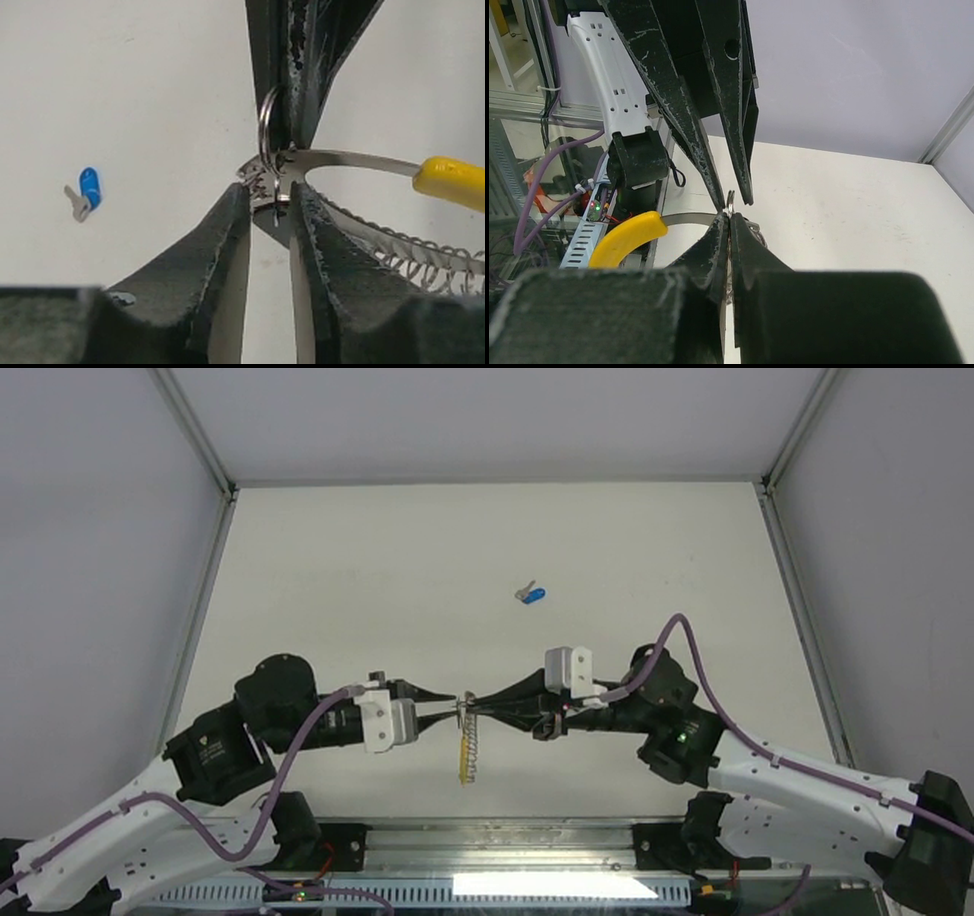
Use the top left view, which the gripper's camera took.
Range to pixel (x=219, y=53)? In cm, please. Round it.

57 centimetres

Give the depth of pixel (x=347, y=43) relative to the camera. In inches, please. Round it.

7 inches

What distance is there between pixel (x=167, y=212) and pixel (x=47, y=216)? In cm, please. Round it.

15 centimetres

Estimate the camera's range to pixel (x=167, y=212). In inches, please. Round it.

21 inches

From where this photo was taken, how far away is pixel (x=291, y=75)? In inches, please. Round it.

6 inches

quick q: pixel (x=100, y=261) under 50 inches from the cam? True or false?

True

